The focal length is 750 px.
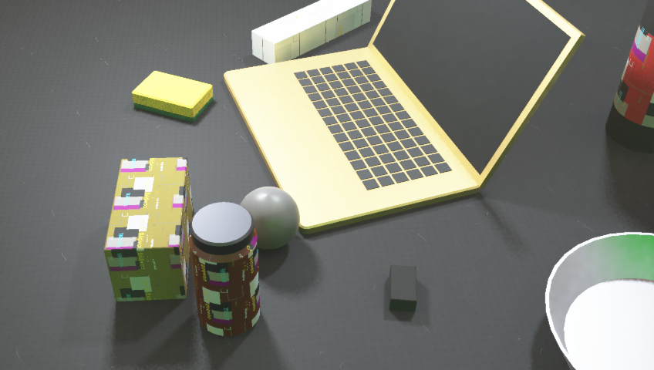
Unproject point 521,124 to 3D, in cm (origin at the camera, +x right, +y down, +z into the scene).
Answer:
(21.8, -6.8, 83.3)

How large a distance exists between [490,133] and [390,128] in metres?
0.140

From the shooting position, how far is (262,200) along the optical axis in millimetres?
765

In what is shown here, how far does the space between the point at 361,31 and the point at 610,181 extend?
1.492 feet

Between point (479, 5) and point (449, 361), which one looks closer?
point (449, 361)

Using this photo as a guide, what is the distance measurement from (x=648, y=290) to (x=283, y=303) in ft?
1.236

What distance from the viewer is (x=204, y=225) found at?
0.647 m

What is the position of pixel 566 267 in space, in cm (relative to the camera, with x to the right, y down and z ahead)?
(24.0, 8.3, 74.6)

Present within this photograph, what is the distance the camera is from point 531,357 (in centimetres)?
70.7

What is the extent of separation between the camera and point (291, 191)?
2.814ft

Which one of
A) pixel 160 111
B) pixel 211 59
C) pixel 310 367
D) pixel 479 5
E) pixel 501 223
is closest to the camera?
pixel 310 367

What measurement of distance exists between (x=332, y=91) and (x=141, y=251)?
0.410 m

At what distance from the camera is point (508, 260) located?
0.801 metres

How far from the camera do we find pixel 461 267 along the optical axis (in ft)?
2.597

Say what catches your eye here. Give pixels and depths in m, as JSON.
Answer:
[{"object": "box", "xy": [308, 28], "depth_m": 1.091}, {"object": "sponge", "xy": [173, 95], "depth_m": 0.973}]

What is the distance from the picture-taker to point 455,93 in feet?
3.054

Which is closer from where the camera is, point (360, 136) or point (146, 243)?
point (146, 243)

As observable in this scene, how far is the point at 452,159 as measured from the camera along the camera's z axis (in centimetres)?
91.1
